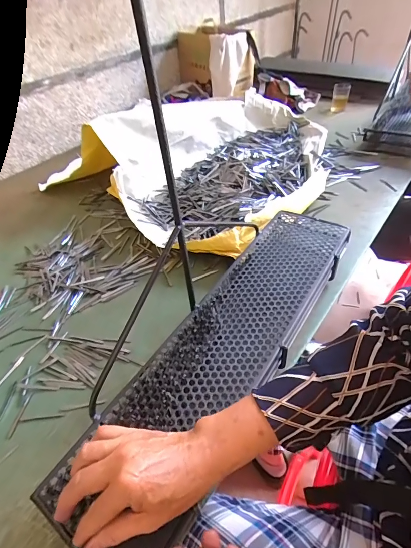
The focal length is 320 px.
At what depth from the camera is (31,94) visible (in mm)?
1052

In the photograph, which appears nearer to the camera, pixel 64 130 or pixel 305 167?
pixel 305 167

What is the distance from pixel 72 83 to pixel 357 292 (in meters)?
1.41

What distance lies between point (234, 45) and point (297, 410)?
1475 mm

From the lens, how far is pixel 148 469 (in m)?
0.26

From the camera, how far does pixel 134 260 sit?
27.31 inches

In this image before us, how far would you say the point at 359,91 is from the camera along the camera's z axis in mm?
1414

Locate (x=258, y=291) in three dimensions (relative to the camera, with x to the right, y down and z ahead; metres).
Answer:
(0.086, 0.029, 0.511)

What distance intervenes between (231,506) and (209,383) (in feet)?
0.64

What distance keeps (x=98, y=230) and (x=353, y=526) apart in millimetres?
740

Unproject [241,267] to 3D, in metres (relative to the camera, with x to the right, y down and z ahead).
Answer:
(0.063, -0.011, 0.552)

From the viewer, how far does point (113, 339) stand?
1.827ft

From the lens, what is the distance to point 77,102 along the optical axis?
46.82 inches

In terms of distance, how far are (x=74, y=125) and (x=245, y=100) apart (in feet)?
2.14

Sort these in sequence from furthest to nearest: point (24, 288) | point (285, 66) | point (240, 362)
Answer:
point (285, 66)
point (24, 288)
point (240, 362)

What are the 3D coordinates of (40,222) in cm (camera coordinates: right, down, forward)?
(-44.1, -13.9, 84.6)

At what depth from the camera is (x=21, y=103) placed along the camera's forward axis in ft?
3.40

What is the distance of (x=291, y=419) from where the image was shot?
0.29m

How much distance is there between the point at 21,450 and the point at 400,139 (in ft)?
3.83

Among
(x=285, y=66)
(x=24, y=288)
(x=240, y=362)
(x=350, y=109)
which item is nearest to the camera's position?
(x=240, y=362)

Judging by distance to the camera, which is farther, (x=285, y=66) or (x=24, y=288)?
(x=285, y=66)

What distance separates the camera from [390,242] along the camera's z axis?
3.218 ft

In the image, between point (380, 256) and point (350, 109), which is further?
point (350, 109)
